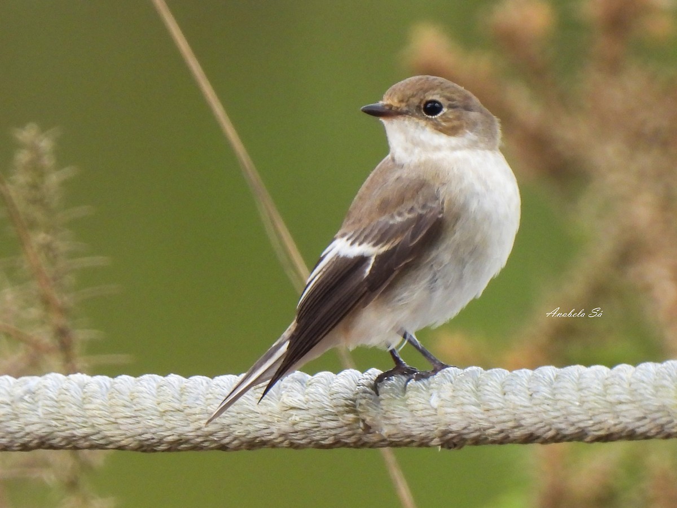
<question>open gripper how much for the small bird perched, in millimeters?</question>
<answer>46</answer>
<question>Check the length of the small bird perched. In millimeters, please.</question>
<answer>122</answer>
